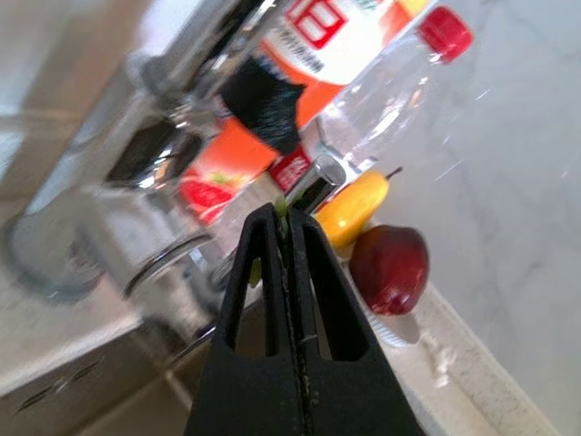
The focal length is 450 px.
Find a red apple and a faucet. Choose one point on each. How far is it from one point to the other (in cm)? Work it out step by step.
Red apple: at (391, 258), depth ≈ 43.3 cm
Faucet: at (105, 223), depth ≈ 17.4 cm
Gap across the image ≈ 20.0 cm
Depth gap = 43.3 - 17.4 = 25.9 cm
Distance = √(gap across the image² + depth gap²) = √(20.0² + 25.9²) = 32.7 cm
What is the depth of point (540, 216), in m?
0.439
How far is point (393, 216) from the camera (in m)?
0.506
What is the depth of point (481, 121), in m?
0.446
